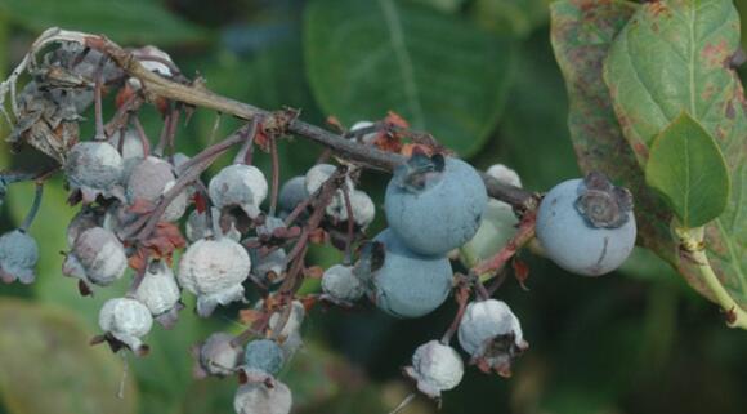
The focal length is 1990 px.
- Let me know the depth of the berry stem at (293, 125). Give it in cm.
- Approximately 26.3 centimetres.
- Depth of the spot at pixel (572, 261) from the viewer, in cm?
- It's 25.9 centimetres away.
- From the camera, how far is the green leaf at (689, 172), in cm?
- The camera is 26.8 centimetres from the green leaf at (689, 172).
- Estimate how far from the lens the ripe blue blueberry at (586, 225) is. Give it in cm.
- Roughly 25.7 centimetres from the viewpoint.
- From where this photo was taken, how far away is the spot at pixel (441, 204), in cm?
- The camera is 25.1 centimetres from the spot at pixel (441, 204).
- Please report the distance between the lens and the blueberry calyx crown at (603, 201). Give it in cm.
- I'd say 25.6 centimetres.
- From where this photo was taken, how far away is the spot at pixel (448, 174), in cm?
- Maybe 25.3 centimetres.
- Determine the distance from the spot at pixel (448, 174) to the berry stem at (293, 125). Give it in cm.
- The distance is about 2.4 centimetres.
